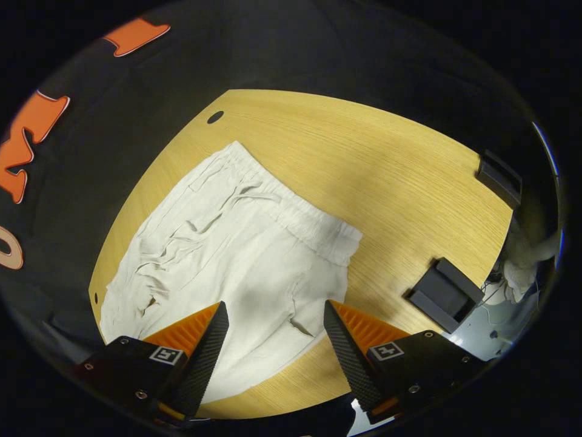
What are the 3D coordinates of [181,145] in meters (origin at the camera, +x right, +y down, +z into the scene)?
(-0.288, -0.228, 0.427)

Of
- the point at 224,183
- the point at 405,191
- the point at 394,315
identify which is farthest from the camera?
the point at 224,183

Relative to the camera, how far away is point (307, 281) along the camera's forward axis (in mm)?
178

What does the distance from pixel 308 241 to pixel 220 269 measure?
115 mm

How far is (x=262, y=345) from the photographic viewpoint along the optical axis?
0.161 meters

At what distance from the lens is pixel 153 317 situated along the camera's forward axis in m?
0.232

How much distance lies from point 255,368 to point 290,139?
0.352 meters

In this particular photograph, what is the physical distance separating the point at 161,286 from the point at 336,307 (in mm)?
270

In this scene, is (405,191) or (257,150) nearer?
(405,191)

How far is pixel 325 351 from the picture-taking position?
146mm

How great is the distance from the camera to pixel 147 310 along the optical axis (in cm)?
24.3

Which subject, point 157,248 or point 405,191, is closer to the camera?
point 405,191

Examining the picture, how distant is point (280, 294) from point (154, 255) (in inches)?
9.88

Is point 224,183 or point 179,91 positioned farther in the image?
point 179,91

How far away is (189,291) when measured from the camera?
8.78 inches

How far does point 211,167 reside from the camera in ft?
1.004

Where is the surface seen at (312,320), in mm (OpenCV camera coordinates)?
(23, 110, 162)

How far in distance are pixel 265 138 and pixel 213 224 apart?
184 millimetres

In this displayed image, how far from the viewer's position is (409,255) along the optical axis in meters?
0.164

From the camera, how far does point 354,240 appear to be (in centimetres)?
18.1

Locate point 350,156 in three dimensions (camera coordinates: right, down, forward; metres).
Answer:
(0.077, -0.089, 0.230)

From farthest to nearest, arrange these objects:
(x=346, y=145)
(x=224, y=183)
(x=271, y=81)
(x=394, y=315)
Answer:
(x=271, y=81) → (x=224, y=183) → (x=346, y=145) → (x=394, y=315)

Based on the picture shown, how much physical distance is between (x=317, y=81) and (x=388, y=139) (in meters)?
0.519
